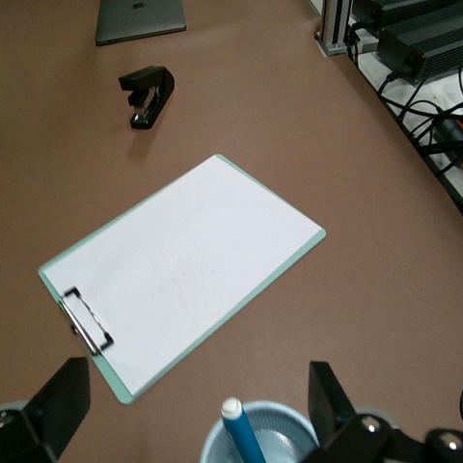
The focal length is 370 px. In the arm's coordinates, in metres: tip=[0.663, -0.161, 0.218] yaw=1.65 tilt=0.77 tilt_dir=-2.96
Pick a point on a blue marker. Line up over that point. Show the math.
Blue marker: pixel (236, 422)
Spot straight below the gripper: (226, 419)
Offset right in the picture ≈ 0.007 m
Offset up in the picture ≈ -0.002 m
Picture right, in the arm's axes = (cos(yaw), sin(yaw)) = (cos(1.65), sin(1.65)) = (-0.079, 0.997)
Picture up, in the arm's axes = (-sin(yaw), cos(yaw)) = (-0.997, -0.079)
Move = offset right × picture right + offset up × picture up = 0.007 × (-0.079, 0.997) + (-0.002) × (-0.997, -0.079) = (0.001, 0.007) m
New position = tip + move = (0.663, -0.161) + (0.001, 0.007) = (0.664, -0.154) m
Distance to move = √(0.001² + 0.007²) = 0.007 m
Lined up before the move (within 0.02 m)? 0.007 < 0.02, so yes
